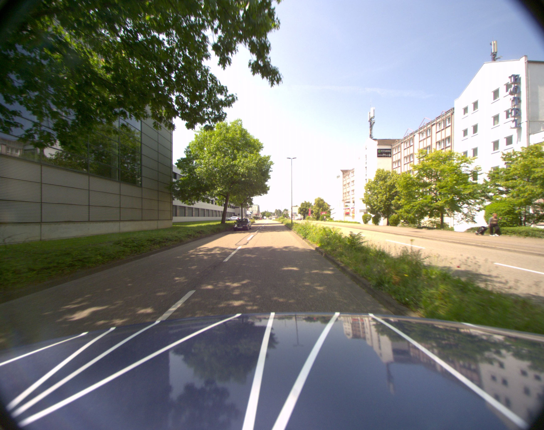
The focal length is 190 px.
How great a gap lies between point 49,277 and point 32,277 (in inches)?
11.0

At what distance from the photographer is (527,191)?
11.0 m

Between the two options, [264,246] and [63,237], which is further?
[63,237]

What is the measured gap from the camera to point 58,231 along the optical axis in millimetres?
11632

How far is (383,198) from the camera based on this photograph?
85.7 ft

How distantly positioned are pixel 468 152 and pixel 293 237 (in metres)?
27.9

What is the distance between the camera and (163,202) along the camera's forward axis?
22710mm

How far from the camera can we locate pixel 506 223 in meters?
13.6

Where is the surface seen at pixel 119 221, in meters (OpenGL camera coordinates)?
(-13.06, -0.35, -16.24)

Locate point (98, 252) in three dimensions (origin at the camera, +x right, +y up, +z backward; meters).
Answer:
(-5.79, -1.18, -6.32)

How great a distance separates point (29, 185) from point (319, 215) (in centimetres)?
6685

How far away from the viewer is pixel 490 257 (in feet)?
26.1

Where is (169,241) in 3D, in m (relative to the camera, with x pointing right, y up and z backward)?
(-5.62, -1.30, -10.32)

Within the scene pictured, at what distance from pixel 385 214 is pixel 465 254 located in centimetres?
2091

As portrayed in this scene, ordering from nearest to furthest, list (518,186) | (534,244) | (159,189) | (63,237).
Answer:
1. (534,244)
2. (63,237)
3. (518,186)
4. (159,189)

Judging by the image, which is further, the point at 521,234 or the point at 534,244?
the point at 521,234

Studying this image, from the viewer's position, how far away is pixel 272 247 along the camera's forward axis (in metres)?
10.1

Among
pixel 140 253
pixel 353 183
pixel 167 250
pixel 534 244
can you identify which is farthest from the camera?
pixel 353 183

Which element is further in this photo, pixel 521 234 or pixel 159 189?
pixel 159 189

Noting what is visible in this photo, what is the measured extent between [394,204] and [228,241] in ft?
86.9

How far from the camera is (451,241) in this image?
11.9 metres

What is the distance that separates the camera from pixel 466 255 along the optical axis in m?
8.18

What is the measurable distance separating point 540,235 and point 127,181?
116ft
